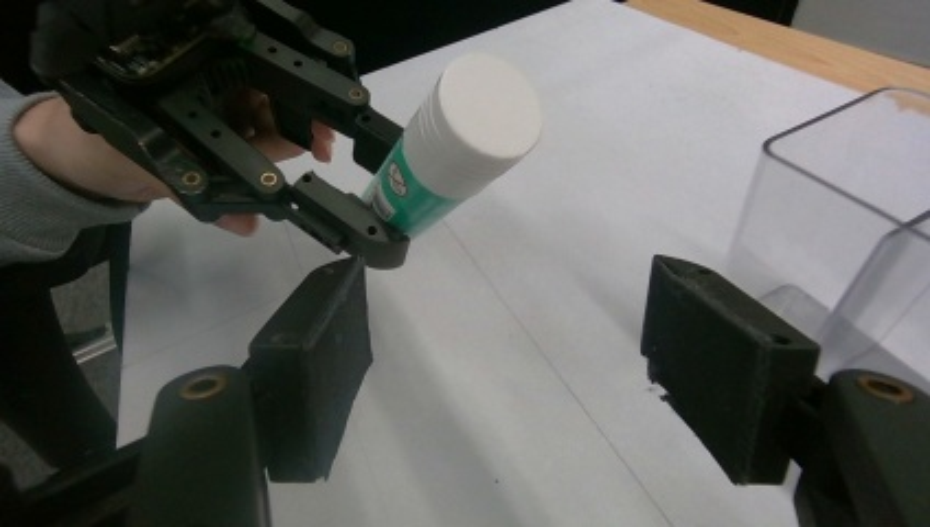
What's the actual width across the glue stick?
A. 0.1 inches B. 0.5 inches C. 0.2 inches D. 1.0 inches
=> D
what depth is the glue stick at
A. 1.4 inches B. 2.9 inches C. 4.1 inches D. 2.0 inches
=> C
